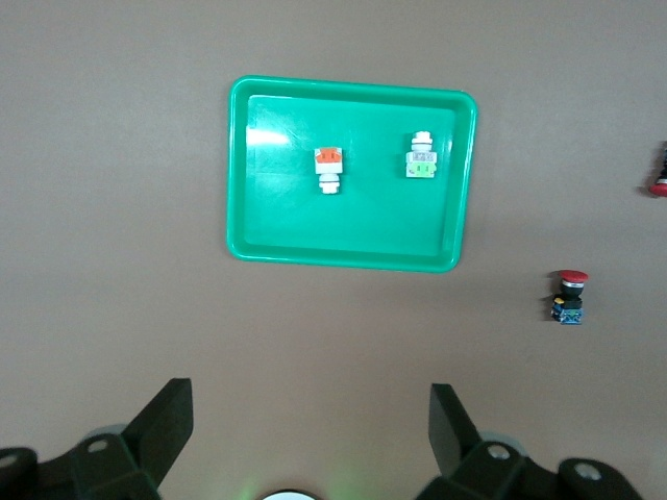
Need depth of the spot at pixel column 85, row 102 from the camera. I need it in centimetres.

Around 55.9 centimetres

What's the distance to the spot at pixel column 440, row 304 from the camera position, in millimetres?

Around 629 millimetres

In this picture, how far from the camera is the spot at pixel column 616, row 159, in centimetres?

Around 58.8 centimetres

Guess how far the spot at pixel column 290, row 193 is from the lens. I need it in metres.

Around 0.590 metres

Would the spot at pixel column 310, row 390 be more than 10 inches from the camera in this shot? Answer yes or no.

Yes

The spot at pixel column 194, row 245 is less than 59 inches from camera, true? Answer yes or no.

Yes

